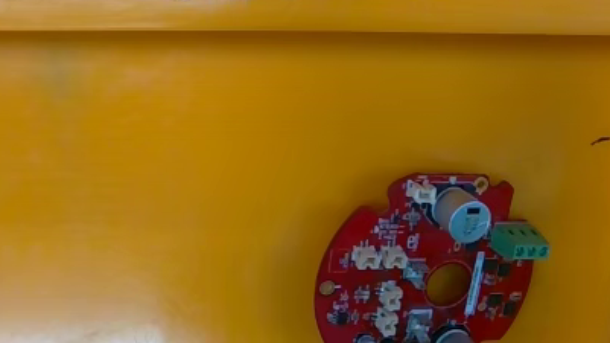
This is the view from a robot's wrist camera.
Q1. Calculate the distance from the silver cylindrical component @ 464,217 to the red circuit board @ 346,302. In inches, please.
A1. 2.2 in.

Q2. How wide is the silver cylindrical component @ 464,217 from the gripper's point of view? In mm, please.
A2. 20 mm.

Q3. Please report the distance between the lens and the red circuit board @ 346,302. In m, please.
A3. 0.226 m.

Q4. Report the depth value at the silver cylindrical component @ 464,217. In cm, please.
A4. 20.5 cm.

